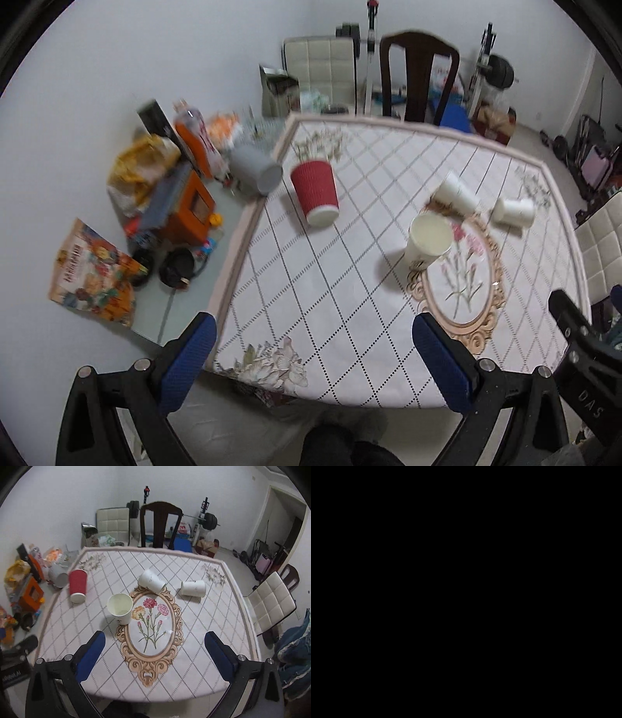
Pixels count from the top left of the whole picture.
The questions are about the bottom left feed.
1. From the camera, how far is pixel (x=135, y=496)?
59.2 inches.
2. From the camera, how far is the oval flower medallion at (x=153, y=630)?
14.6 inches.
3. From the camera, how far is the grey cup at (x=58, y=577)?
14.9 inches.
